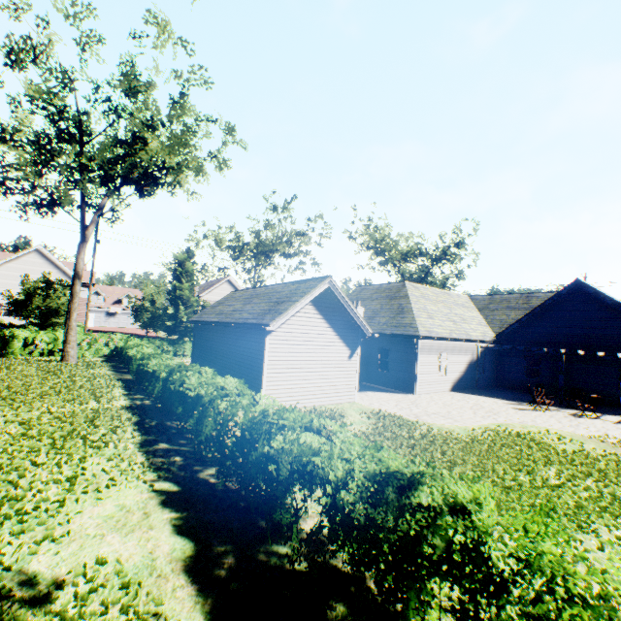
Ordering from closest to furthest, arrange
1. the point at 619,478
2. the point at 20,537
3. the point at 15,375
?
the point at 20,537 → the point at 619,478 → the point at 15,375

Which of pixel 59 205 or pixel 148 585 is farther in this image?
pixel 59 205

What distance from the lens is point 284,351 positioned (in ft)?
42.2

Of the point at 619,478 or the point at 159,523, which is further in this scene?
the point at 619,478

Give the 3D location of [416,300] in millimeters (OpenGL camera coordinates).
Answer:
(7854, 753, -22953)

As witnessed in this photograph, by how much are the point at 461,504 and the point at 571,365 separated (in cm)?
2299

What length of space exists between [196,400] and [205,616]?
503 cm

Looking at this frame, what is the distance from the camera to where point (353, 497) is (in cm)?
341

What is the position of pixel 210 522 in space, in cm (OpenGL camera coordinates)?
(-165, -348, -509)

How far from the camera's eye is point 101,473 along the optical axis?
240 inches

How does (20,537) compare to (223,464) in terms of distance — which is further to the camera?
(223,464)

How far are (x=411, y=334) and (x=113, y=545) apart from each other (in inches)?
656

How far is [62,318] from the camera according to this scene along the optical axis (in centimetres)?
2598

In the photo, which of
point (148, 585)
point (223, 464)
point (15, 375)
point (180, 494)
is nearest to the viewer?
point (148, 585)

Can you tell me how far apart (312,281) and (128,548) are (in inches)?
441

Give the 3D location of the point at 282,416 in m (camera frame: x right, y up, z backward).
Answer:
(-0.54, -2.08, -6.07)

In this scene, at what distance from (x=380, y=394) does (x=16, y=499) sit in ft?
50.5

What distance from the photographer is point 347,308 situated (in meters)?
14.3

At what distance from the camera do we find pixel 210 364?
1745cm

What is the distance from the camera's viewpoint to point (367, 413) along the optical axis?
12781mm

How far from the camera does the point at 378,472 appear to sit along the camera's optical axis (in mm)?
3801

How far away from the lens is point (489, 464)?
27.6 ft

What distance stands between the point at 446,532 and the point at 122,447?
763 cm
